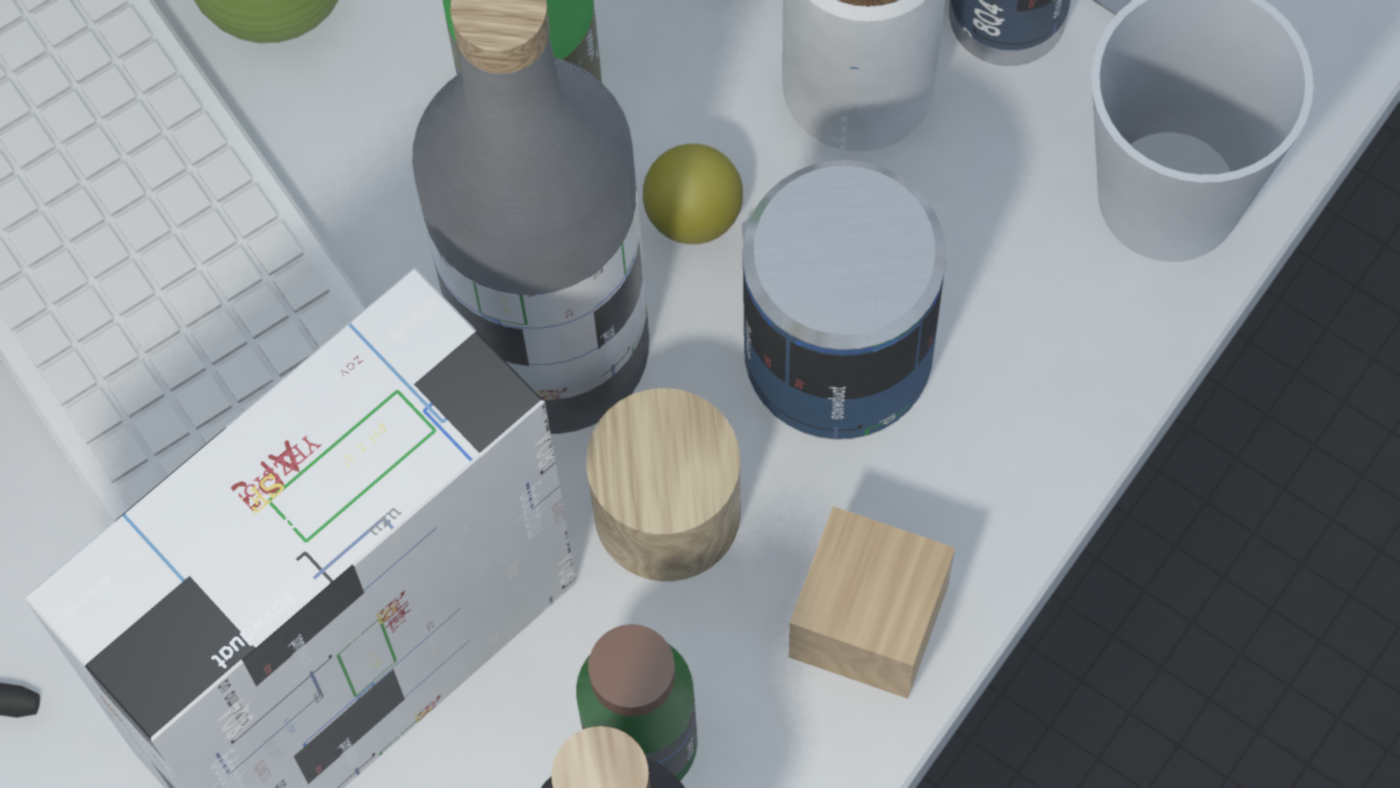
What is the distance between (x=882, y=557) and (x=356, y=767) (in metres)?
0.212

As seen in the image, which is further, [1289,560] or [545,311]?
[1289,560]

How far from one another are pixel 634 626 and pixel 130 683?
192 millimetres

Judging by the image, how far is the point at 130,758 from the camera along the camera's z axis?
132.4cm

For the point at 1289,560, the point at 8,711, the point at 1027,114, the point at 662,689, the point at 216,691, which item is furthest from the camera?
the point at 1289,560

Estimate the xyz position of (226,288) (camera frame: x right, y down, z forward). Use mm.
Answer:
(-185, -41, 1369)

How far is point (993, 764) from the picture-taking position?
2264 millimetres

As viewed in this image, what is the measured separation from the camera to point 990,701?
7.473 ft

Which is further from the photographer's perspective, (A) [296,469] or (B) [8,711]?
(B) [8,711]

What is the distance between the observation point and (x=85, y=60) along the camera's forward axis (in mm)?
1403

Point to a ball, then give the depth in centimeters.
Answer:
(692, 193), 135.6 centimeters

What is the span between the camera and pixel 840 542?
1298mm

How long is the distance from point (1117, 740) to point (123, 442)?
1063 mm

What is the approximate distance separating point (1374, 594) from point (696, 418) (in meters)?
1.098

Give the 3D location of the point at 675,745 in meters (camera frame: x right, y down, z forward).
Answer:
(-0.009, 0.127, 1.263)

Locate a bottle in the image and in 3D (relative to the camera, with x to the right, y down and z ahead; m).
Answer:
[536, 212], at (-0.055, -0.061, 1.175)

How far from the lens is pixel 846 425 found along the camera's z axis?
1.342 m

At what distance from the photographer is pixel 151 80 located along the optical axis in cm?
140.0

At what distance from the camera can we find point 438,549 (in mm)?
1182
